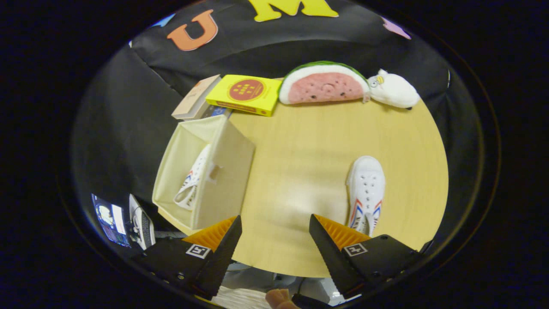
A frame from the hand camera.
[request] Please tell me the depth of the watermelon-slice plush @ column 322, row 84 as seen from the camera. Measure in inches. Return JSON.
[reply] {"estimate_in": 12.9}
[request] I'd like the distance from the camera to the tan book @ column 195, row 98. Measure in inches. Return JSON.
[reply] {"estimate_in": 17.7}
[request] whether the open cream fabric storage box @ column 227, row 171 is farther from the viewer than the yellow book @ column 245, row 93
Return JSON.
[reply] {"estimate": false}
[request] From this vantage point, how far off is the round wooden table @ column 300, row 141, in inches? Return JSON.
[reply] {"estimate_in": 14.9}
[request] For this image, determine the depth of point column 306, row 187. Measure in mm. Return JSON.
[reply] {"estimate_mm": 319}
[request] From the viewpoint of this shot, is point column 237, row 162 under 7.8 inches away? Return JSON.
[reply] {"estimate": false}
